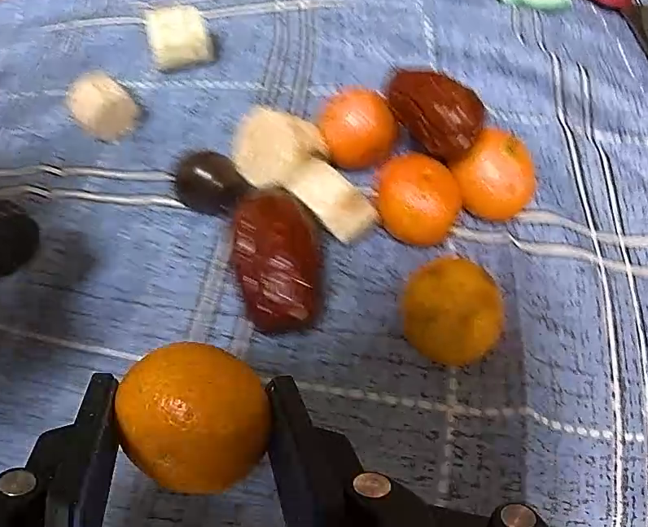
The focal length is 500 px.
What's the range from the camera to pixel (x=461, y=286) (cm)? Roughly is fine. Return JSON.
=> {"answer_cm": 15}
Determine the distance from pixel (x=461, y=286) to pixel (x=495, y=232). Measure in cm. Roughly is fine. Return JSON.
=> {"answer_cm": 6}
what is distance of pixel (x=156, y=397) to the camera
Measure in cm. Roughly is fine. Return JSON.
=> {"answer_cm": 10}
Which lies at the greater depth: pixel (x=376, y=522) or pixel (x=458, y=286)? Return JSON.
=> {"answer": "pixel (x=458, y=286)"}
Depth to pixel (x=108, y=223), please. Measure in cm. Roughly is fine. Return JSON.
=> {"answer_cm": 19}
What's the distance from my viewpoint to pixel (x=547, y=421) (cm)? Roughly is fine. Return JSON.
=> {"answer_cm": 15}
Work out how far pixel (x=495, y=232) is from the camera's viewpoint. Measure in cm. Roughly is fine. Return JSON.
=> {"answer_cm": 20}
